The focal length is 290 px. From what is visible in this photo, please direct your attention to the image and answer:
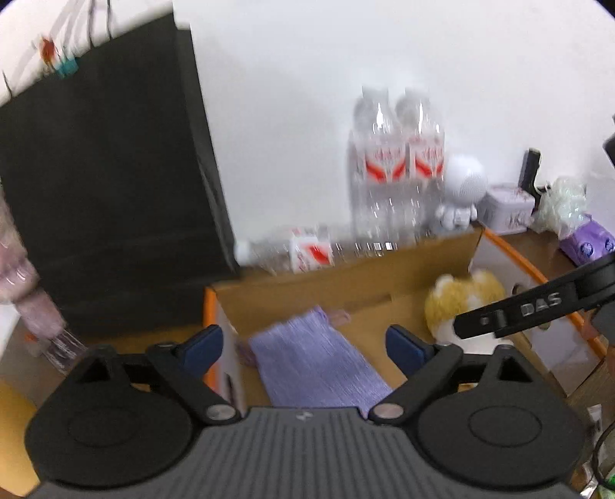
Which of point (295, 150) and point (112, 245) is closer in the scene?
point (112, 245)

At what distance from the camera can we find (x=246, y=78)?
0.917 feet

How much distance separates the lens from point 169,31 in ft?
0.488

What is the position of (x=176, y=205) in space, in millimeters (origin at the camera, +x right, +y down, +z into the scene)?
(-116, -47, 235)

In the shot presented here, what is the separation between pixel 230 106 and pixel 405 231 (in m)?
0.298

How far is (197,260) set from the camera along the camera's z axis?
0.891ft

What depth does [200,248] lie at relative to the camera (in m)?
0.265

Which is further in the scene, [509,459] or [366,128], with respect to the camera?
[366,128]

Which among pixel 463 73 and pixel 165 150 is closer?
pixel 165 150

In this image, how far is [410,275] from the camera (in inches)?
12.38

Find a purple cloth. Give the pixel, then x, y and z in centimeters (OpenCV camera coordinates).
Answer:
[319, 365], at (1.2, 9.9, 25.3)

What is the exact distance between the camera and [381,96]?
28.9cm

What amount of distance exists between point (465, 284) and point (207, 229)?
255 millimetres

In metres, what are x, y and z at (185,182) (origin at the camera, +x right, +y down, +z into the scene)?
(-0.104, -0.065, 0.225)

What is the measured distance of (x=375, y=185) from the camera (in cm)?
34.3

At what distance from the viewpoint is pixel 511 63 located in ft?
0.995

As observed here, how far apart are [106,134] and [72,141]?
0.130ft

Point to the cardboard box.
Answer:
[365,284]

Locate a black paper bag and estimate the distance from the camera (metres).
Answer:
(100,184), 0.206 metres

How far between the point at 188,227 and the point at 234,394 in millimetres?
154
